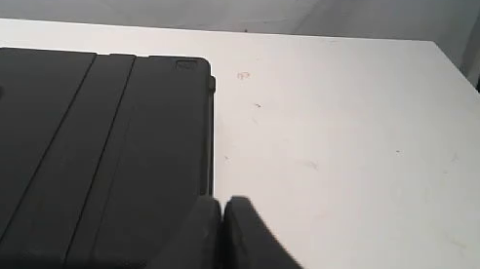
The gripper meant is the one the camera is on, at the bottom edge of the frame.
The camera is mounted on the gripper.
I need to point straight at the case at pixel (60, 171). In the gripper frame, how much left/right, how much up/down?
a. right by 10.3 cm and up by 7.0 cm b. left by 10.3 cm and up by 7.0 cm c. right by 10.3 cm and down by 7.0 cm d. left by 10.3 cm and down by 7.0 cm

d. left by 10.3 cm and down by 7.0 cm

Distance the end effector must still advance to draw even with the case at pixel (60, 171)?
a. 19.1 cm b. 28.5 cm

a. 19.1 cm

